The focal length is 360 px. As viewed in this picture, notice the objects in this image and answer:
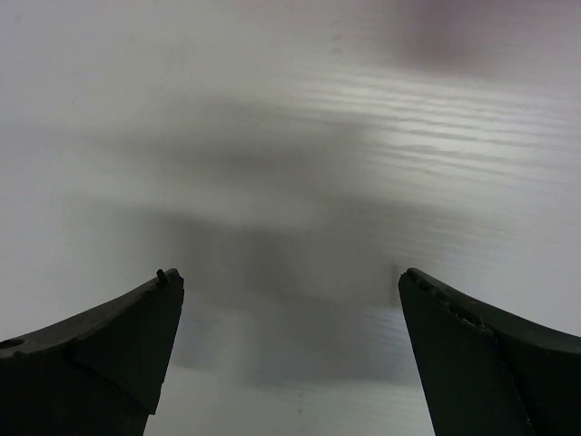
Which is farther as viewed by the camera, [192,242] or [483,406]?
[192,242]

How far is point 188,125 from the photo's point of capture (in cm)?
15.7

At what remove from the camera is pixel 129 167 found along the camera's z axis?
16.4 centimetres

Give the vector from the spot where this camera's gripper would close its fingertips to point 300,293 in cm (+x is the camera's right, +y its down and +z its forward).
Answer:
(0.4, 1.1, 1.8)

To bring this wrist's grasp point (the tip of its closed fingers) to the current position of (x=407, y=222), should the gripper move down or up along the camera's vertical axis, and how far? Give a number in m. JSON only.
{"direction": "up", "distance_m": 0.022}

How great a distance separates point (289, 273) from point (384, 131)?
0.07m

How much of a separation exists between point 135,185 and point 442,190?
0.450ft

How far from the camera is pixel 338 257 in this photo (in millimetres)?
161

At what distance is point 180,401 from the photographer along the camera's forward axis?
0.19 meters

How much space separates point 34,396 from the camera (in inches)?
2.49

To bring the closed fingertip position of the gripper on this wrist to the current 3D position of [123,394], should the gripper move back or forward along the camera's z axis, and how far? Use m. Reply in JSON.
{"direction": "back", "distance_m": 0.054}

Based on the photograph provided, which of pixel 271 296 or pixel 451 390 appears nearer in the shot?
pixel 451 390

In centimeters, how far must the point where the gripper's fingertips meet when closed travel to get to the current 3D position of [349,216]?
3.7

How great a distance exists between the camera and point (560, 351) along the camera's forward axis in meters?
0.06

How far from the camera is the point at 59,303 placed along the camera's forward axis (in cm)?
18.4

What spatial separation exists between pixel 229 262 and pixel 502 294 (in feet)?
0.40

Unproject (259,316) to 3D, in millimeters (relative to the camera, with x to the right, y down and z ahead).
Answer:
(-17, 46, 171)

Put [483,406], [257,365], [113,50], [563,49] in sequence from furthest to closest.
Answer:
[257,365] > [113,50] > [563,49] > [483,406]

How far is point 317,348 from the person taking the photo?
0.17 m

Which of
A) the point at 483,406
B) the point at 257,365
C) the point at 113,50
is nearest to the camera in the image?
the point at 483,406

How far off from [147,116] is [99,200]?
47 millimetres

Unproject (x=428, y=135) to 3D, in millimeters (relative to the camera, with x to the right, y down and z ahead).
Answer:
(55, -35, 146)

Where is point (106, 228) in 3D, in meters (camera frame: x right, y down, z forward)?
(-0.091, 0.004, 0.172)

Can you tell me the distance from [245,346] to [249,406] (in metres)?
0.03

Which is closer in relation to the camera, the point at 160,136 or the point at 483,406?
the point at 483,406

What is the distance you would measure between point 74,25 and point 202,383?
0.586ft

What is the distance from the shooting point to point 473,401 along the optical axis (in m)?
0.09
